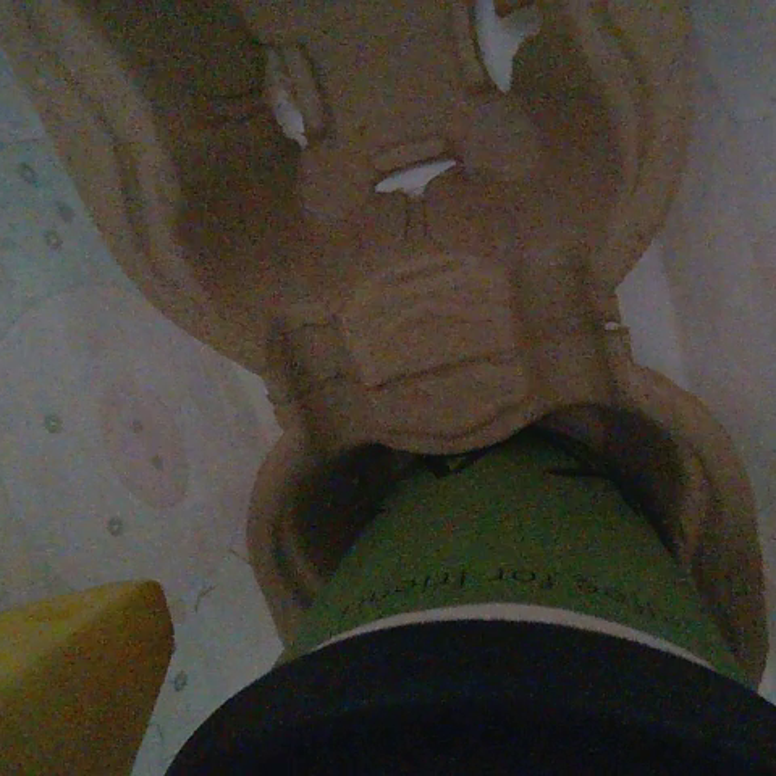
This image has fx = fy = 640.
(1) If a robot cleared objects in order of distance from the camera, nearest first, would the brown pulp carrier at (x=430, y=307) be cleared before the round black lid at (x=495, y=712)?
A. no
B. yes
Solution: A
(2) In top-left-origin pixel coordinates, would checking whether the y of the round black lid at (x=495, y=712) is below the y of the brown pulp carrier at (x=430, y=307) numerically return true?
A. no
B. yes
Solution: A
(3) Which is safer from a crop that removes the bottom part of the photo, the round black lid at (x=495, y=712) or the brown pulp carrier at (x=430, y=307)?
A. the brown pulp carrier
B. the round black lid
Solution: A
